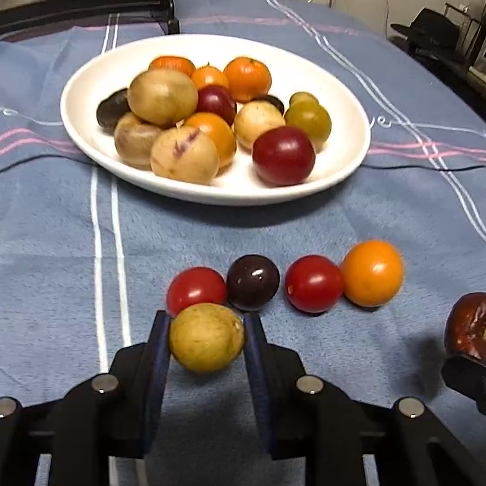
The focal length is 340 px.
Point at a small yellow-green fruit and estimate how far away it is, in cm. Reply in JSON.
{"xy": [207, 337], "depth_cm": 10.6}
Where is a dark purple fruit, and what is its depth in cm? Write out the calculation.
Position in the image: (251, 282)
Edge pixels: (226, 285), (280, 279)
Size in pixels = sqrt((280 - 226)^2 + (285 - 279)^2) = 54 px
Actual size: about 2.7 cm
Distance = focal length * actual size / size in pixels = 340 * 2.7 / 54 = 17.0 cm
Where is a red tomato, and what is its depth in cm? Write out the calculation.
Position in the image: (196, 289)
Edge pixels: (165, 296), (225, 281)
Size in pixels = sqrt((225 - 165)^2 + (296 - 281)^2) = 62 px
Actual size: about 2.9 cm
Distance = focal length * actual size / size in pixels = 340 * 2.9 / 62 = 15.9 cm
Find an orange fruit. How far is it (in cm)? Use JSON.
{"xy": [373, 272], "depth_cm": 16.2}
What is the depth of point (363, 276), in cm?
16.4
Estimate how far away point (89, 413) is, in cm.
6.7
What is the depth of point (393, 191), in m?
0.24
